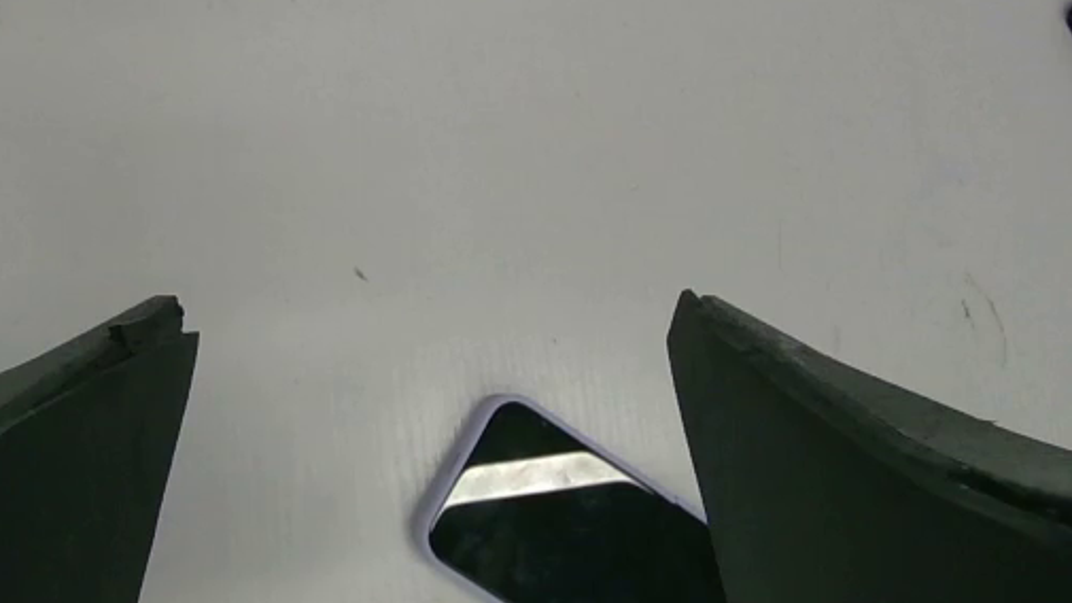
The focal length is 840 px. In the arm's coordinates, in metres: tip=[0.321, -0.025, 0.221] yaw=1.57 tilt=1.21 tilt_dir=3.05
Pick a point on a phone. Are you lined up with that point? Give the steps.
Phone: at (546, 523)
Where the gripper would land if lowered straight down: (336, 411)
Gap right in the picture ≈ 0.086 m
Gap up in the picture ≈ -0.042 m
Picture right, in the arm's axes = (cos(yaw), sin(yaw)) = (cos(1.57), sin(1.57)) = (0.001, 1.000)
Picture up, in the arm's axes = (-sin(yaw), cos(yaw)) = (-1.000, 0.001)
Move = gap right × picture right + gap up × picture up = 0.086 × (0.001, 1.000) + (-0.042) × (-1.000, 0.001) = (0.042, 0.086) m
Goal = tip + move = (0.321, -0.025) + (0.042, 0.086) = (0.363, 0.061) m
Length of the move = √(0.042² + 0.086²) = 0.096 m
Lined up (within 0.02 m)? 0.096 ≥ 0.02, so no
